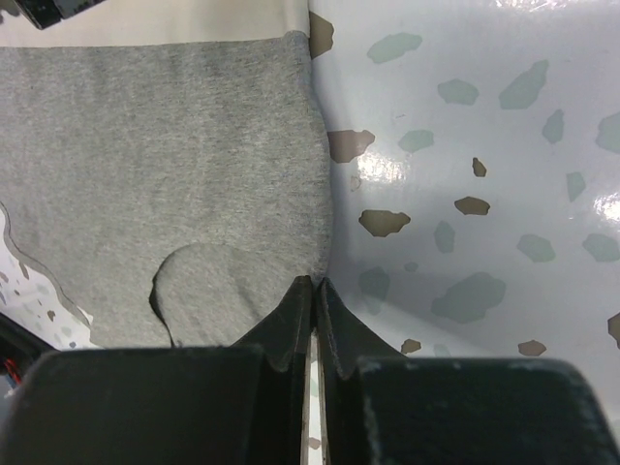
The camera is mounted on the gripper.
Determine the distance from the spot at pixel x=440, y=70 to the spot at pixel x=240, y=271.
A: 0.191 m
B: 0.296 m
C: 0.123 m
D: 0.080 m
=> C
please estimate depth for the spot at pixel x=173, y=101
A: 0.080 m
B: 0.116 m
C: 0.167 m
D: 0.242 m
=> C
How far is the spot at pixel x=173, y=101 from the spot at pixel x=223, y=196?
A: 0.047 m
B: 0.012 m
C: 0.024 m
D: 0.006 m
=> A
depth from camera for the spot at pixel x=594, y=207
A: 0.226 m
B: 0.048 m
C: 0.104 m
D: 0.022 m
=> C
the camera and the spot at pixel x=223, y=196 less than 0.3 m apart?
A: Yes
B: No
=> A
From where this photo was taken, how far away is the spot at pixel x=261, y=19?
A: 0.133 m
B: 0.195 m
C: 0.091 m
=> A
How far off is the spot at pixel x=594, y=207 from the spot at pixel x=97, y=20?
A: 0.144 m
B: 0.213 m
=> B
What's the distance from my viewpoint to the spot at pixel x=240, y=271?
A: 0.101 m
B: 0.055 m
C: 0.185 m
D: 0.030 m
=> C
